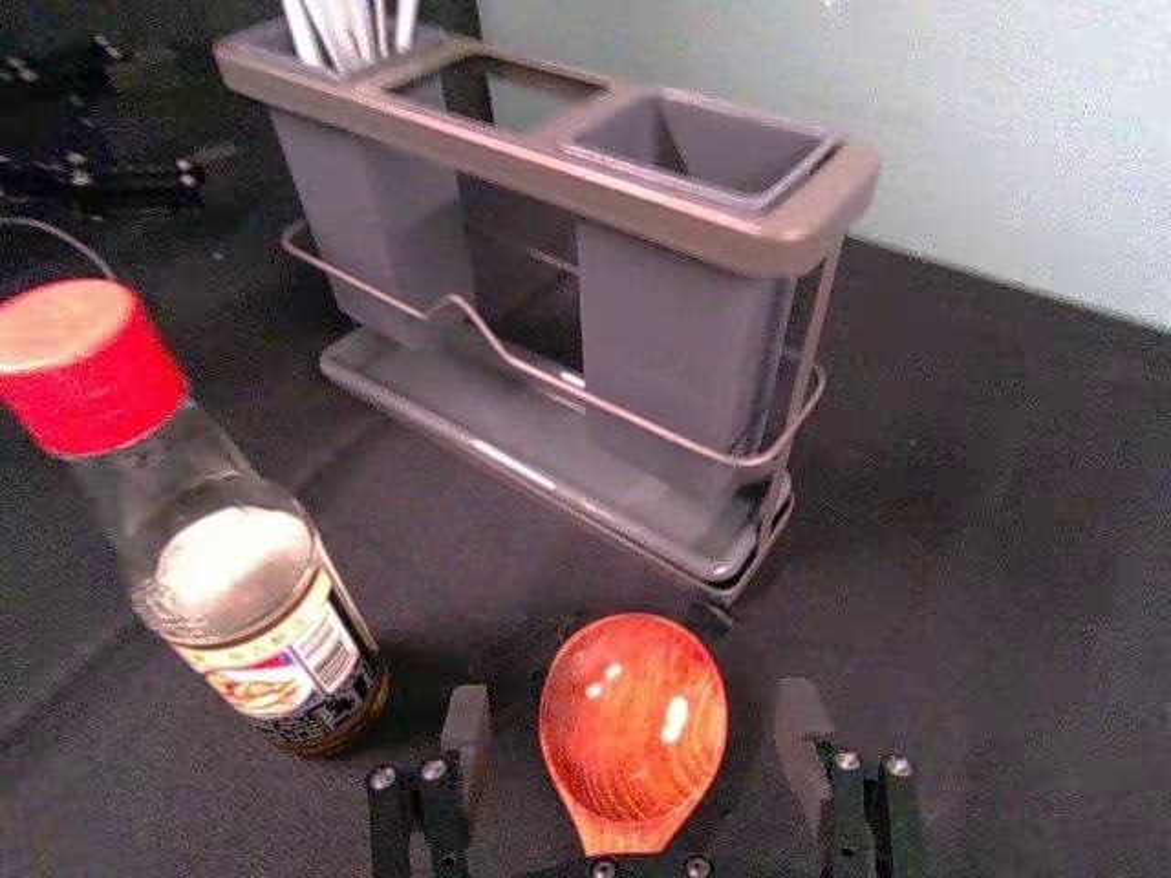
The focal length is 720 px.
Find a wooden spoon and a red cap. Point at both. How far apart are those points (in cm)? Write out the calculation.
Wooden spoon: at (632, 699), depth ~ 23.6 cm
Red cap: at (92, 379), depth ~ 13.1 cm
Gap across the image ~ 14.3 cm
Depth gap = 23.6 - 13.1 = 10.5 cm
Distance = sqrt(gap across the image**2 + depth gap**2) = sqrt(14.3**2 + 10.5**2) = 17.7 cm
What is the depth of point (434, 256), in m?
0.305
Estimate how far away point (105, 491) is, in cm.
15.1
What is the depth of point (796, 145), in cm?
20.3
